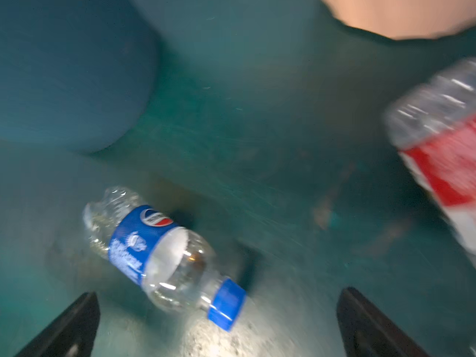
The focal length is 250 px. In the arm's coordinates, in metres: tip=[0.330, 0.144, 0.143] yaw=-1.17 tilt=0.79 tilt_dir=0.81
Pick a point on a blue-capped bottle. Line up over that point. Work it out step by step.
Blue-capped bottle: pixel (164, 256)
Where the gripper would land: (264, 264)
Offset right in the image ≈ -0.062 m
Offset up in the image ≈ 0.009 m
Image right, in the arm's axes = (cos(yaw), sin(yaw)) = (cos(-1.17), sin(-1.17)) = (0.390, -0.921)
Image up, in the arm's axes = (-sin(yaw), cos(yaw)) = (0.921, 0.390)
Move = offset right × image right + offset up × image up = -0.062 × (0.390, -0.921) + 0.009 × (0.921, 0.390) = (-0.016, 0.061) m
Target = tip + move = (0.330, 0.144) + (-0.016, 0.061) = (0.314, 0.205) m
Distance to move = √((-0.016)² + 0.061²) = 0.063 m
Lined up already (within 0.02 m)? 0.063 ≥ 0.02, so no
